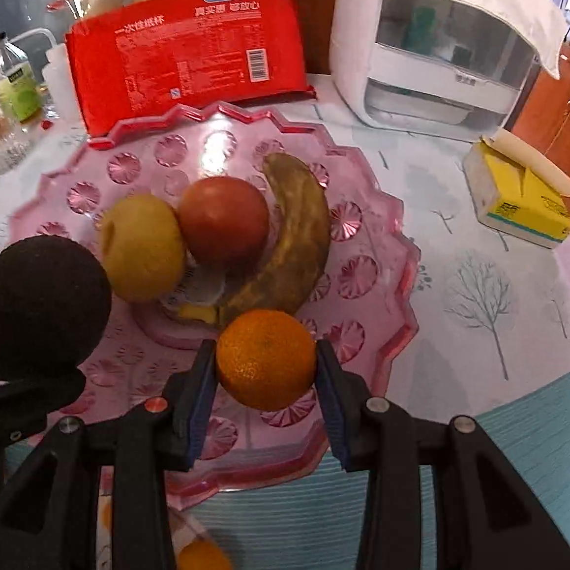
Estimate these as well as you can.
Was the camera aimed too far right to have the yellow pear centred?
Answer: Yes.
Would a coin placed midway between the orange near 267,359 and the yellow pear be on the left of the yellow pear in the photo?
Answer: No.
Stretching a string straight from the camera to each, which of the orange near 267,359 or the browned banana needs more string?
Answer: The browned banana.
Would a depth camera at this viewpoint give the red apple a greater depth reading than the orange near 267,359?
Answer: Yes.
